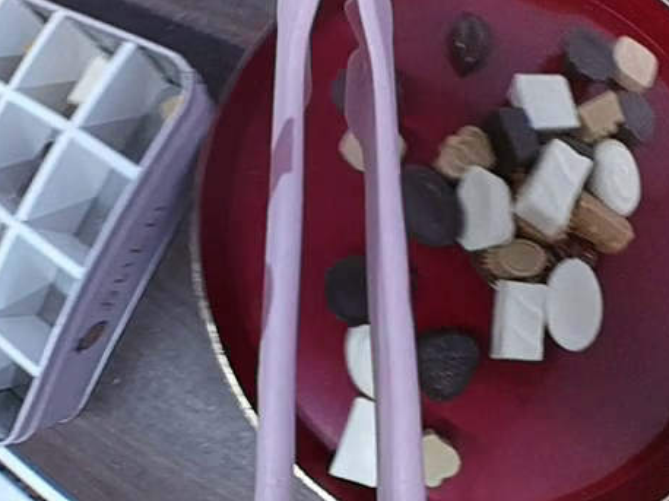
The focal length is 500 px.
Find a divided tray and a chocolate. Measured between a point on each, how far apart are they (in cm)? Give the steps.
Divided tray: pixel (21, 211), depth ≈ 17.6 cm
Chocolate: pixel (449, 352), depth ≈ 20.1 cm
Difference across the image ≈ 18.6 cm
Depth difference = 20.1 - 17.6 = 2.5 cm
Distance = sqrt(difference across the image^2 + depth difference^2) = sqrt(18.6^2 + 2.5^2) = 18.8 cm
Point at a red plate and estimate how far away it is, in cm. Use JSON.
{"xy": [576, 443], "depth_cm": 21.5}
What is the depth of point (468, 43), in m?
0.208
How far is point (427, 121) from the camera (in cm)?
21.9
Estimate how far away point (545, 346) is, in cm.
21.7
